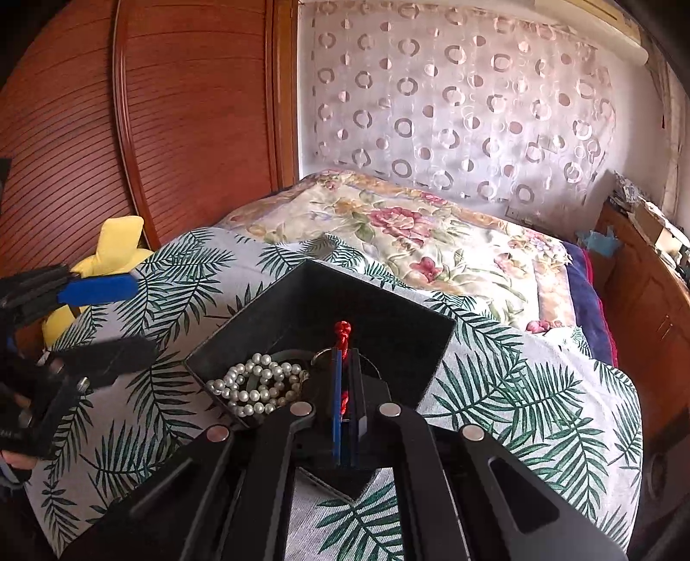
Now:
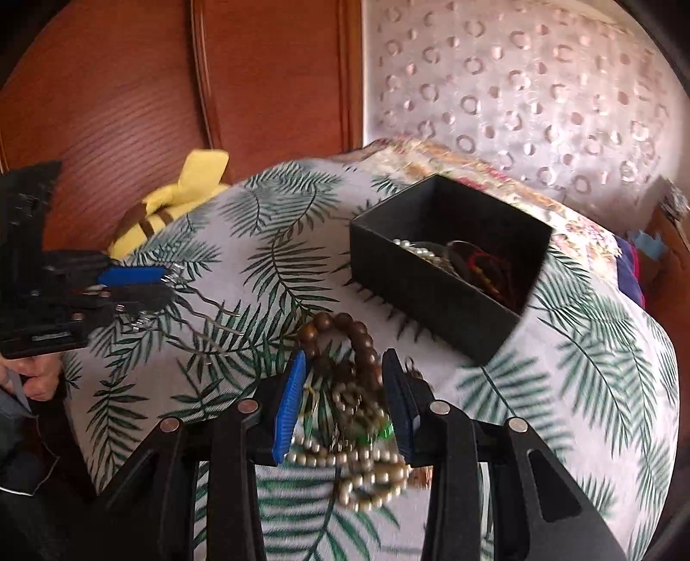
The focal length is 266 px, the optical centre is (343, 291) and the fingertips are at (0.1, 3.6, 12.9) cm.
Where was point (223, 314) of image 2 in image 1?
[113, 434]
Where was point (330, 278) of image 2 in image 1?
[196, 400]
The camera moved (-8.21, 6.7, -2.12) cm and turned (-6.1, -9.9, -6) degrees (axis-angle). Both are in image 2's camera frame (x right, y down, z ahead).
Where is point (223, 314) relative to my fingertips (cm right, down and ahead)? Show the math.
In image 1: (113, 434)
Lens distortion: too large to triangulate
Estimated depth ≈ 20.2 cm
Right of the camera ≈ -9.9 cm
Down from the camera ≈ 1.9 cm
Offset = (right, down, depth) - fingertips = (-9.9, 1.9, 20.2) - (0.1, 3.6, 12.9) = (-10.0, -1.7, 7.3) cm
Would the fingertips close on that exact spot? no
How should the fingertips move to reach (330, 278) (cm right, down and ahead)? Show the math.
In image 1: (196, 400)
Lens distortion: too large to triangulate
Estimated depth ≈ 22.4 cm
Right of the camera = (x - centre x) · depth / focal length = (330 - 343) · 22.4 / 266 = -1.1 cm
Down from the camera = (y - centre y) · depth / focal length = (278 - 291) · 22.4 / 266 = -1.1 cm
Offset = (right, down, depth) - fingertips = (-1.1, -1.1, 22.4) - (0.1, 3.6, 12.9) = (-1.2, -4.7, 9.5) cm
Would the fingertips close on that exact spot? no
